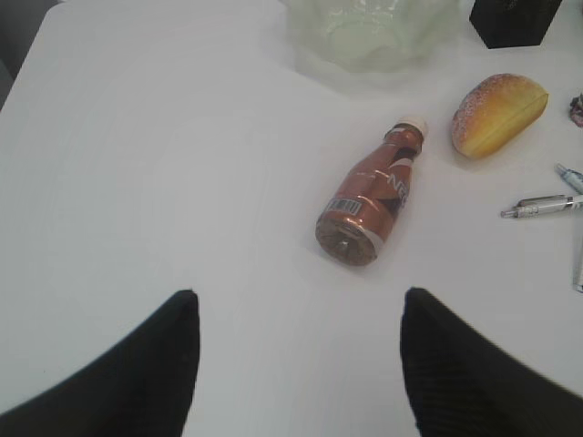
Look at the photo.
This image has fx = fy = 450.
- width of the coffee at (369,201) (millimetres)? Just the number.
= 54
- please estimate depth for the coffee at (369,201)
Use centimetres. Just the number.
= 36.2
